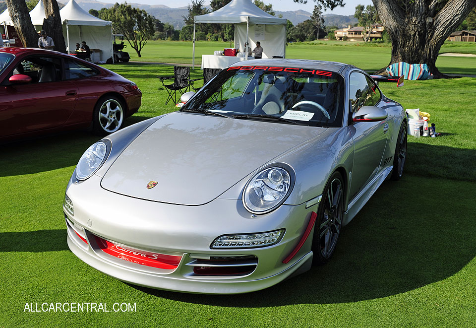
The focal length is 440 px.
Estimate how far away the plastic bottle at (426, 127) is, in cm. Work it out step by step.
Edge pixels: (425, 116), (426, 136)
Real size ≈ 34.3 cm
Size in the image = √((426 − 425)² + (136 − 116)²) = 20 px
Depth = focal length × real size ÷ size in the image = 440 × 34.3 ÷ 20 = 754.6 cm
